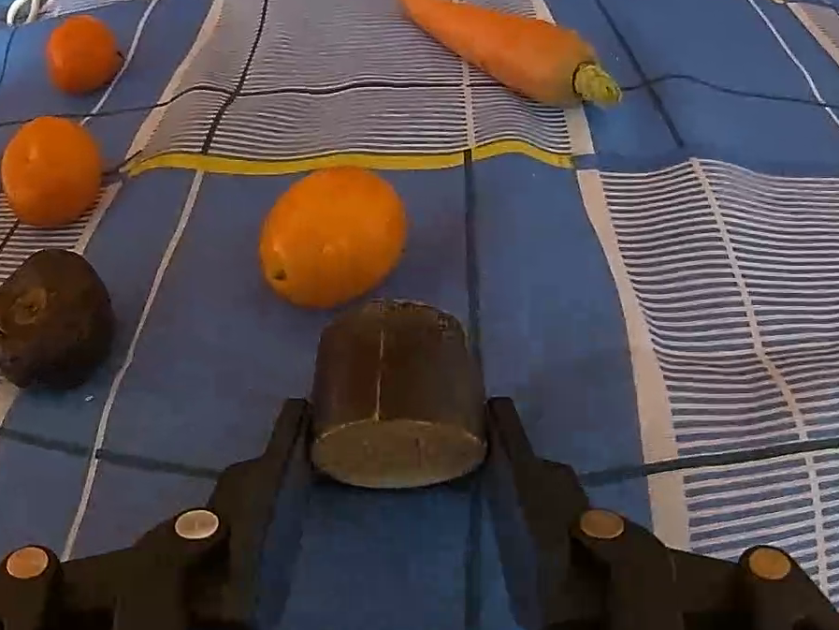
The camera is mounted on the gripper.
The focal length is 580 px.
A laser rangefinder at the camera fires one pulse that strikes both the dark brown cylindrical chunk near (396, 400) and the carrot. Does the reflection off the dark brown cylindrical chunk come back earlier? Format: JSON

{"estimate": "yes"}

Should I advise someone starting from the dark brown cylindrical chunk to search to the left in the image for the carrot? Format: JSON

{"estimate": "no"}

Seen from the camera, does reaching the dark brown cylindrical chunk from its right put the hand between the carrot and the dark brown cylindrical chunk? Format: JSON

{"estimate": "yes"}

Starting a slow downward pan at the top of the picture, which would a viewer see before the other: the carrot or the dark brown cylindrical chunk? Format: JSON

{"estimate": "the carrot"}

With y pointing up, when moving the mouse from the carrot to the dark brown cylindrical chunk, is the vertical offset negative or positive? Format: JSON

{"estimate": "negative"}

